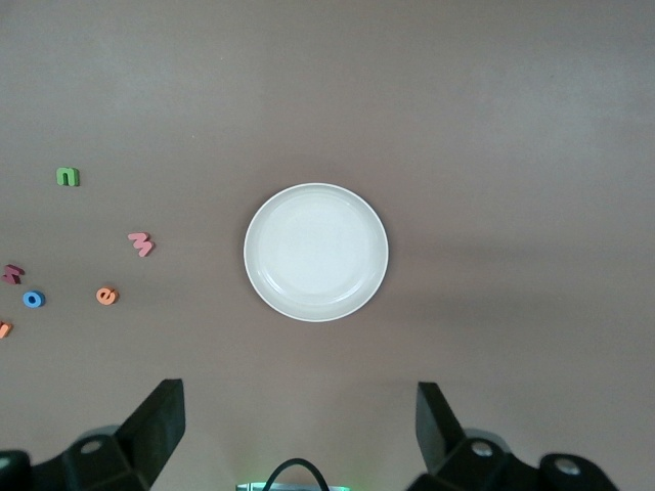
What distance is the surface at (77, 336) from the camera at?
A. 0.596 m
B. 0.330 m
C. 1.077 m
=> A
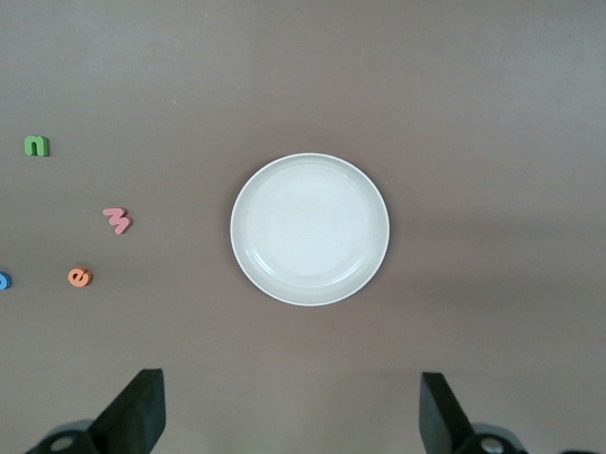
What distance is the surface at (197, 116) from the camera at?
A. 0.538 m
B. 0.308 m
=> A
